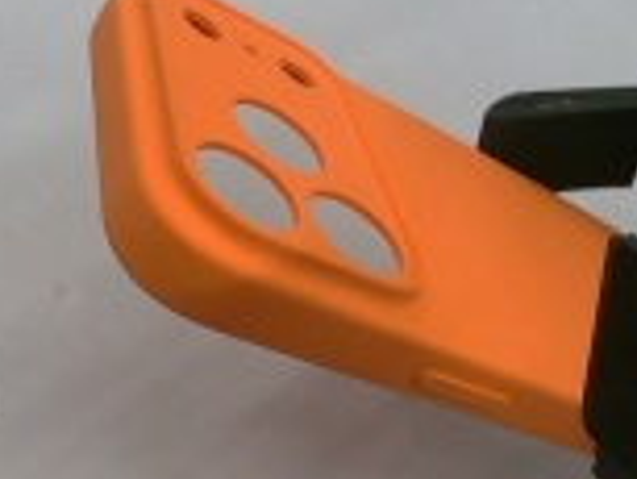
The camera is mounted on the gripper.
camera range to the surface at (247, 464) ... 0.225 m
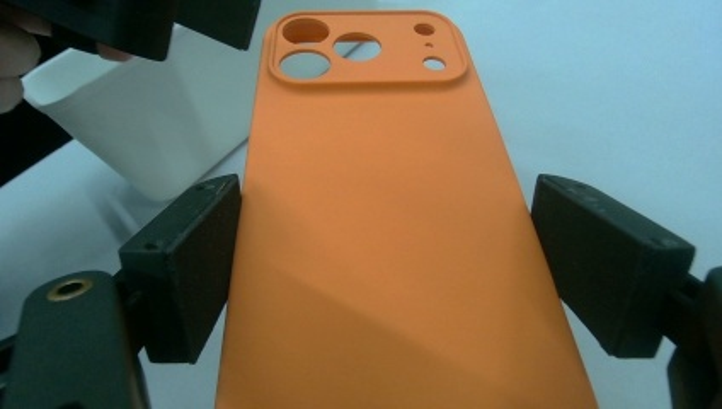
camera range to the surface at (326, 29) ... 0.127 m
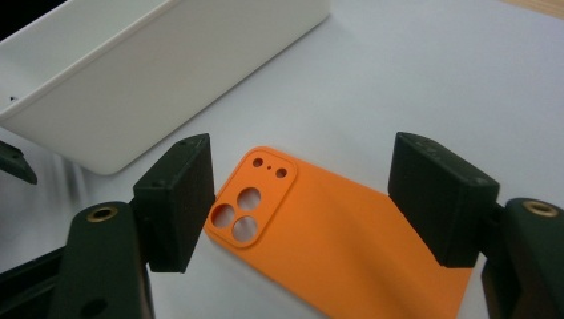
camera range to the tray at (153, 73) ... 0.208 m
